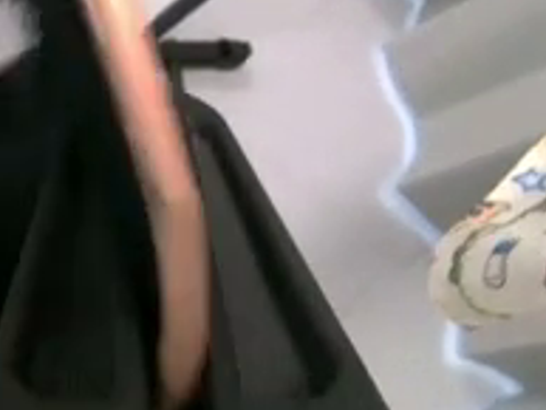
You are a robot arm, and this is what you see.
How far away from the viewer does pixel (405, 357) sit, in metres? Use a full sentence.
The z-distance from the camera to pixel (405, 357) is 1.40 metres.
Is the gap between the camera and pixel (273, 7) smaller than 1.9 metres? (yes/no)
yes
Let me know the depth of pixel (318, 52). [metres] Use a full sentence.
From the viewpoint of this photo, pixel (318, 52) is 1.44 metres away.
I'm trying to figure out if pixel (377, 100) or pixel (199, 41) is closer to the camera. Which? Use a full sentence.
Between pixel (377, 100) and pixel (199, 41), the one that comes first in depth is pixel (199, 41).
